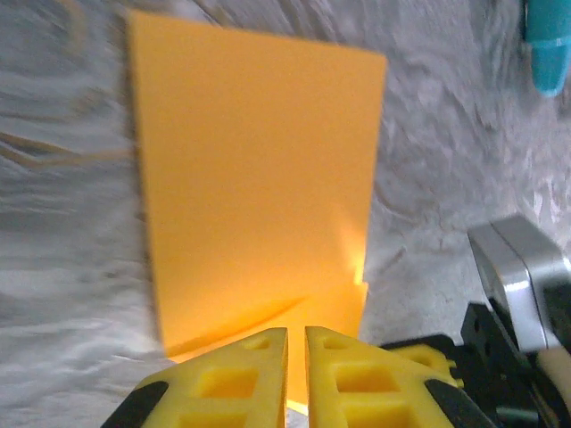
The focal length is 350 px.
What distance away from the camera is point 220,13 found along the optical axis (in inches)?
4.15

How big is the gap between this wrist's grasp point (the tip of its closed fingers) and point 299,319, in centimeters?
6.1

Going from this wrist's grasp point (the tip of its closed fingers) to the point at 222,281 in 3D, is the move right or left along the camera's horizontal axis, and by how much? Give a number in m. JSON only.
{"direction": "left", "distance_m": 0.025}

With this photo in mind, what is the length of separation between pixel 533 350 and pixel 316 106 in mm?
127

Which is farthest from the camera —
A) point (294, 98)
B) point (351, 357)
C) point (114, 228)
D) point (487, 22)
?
point (487, 22)

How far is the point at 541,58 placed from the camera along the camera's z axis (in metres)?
0.238

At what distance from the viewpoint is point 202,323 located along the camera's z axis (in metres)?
0.123

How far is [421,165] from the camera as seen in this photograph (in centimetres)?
19.3

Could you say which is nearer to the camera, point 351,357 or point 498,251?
point 351,357

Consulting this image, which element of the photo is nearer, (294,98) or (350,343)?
(350,343)

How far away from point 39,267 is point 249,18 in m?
0.095

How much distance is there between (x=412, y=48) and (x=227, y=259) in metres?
0.133

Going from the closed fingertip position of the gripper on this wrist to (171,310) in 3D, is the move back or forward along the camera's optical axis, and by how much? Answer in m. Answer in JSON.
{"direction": "forward", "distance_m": 0.022}

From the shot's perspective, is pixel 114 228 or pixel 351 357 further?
pixel 114 228

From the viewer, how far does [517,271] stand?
0.404 feet

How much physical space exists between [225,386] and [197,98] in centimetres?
8.0

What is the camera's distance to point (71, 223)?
9.2 cm

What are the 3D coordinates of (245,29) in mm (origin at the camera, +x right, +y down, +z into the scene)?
(-14, -59, 112)

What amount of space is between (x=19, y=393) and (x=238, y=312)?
0.220 ft

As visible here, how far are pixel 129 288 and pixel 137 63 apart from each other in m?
0.065

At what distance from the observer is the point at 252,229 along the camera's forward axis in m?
0.129

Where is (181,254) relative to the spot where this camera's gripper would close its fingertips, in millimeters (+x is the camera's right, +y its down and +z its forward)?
(-36, -22, 21)

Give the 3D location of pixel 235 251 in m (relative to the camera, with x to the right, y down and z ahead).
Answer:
(-0.019, 0.013, 0.126)

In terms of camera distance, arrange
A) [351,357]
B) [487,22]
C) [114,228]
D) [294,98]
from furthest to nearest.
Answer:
[487,22]
[294,98]
[114,228]
[351,357]

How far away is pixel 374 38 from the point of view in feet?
0.490

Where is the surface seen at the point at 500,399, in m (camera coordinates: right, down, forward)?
(0.085, 0.074, 0.139)

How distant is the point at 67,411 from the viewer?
10.1cm
